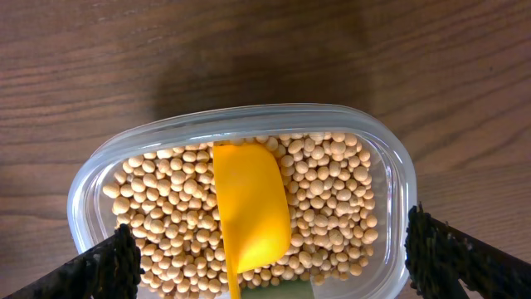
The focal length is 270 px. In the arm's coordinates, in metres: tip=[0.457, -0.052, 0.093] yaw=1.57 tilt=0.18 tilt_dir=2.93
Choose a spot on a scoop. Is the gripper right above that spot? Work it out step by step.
Scoop: pixel (250, 187)
Going straight down, the gripper lands at: (260, 200)
Error right in the picture: about -0.005 m
Error up in the picture: about 0.007 m
Picture right, in the arm's axes = (cos(yaw), sin(yaw)) = (cos(1.57), sin(1.57)) = (0.001, 1.000)
Picture up, in the arm's axes = (-sin(yaw), cos(yaw)) = (-1.000, 0.001)
Move = error right * picture right + error up * picture up = -0.005 * (0.001, 1.000) + 0.007 * (-1.000, 0.001) = (-0.007, -0.005) m
New position = tip + move = (0.457, -0.052) + (-0.007, -0.005) = (0.450, -0.057) m
Distance to move = sqrt((-0.007)^2 + (-0.005)^2) = 0.009 m
Lined up (within 0.02 m)? 0.009 < 0.02, so yes
